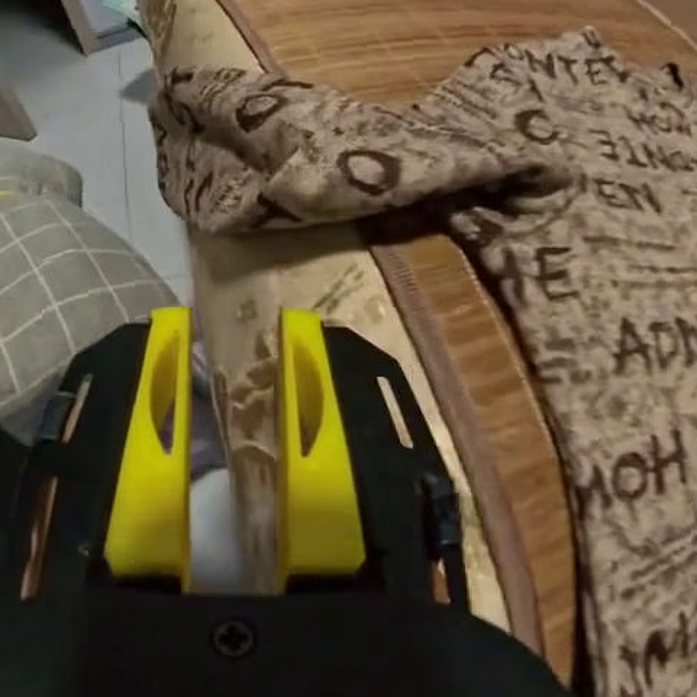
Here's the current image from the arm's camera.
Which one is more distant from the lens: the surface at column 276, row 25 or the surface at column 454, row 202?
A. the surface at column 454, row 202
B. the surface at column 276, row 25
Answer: B
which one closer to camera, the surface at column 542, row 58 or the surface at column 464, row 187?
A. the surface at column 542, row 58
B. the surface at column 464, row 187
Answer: B
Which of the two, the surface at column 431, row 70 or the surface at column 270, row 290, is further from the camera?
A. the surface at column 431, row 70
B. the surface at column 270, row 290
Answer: A
